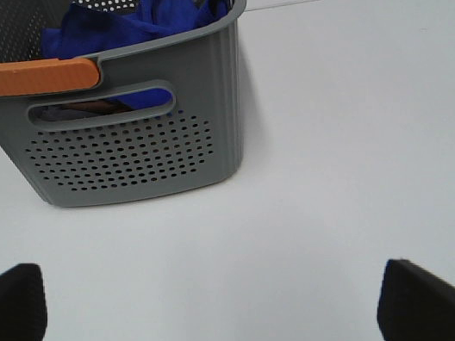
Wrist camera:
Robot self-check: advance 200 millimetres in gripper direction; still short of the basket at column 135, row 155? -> yes
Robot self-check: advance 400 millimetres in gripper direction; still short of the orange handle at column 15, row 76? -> no
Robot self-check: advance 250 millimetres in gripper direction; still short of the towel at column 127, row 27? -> yes
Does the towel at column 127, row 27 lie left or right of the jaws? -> left
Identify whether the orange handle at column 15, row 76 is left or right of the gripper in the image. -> left
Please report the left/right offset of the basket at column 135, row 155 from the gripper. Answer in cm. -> 6.8 centimetres to the left
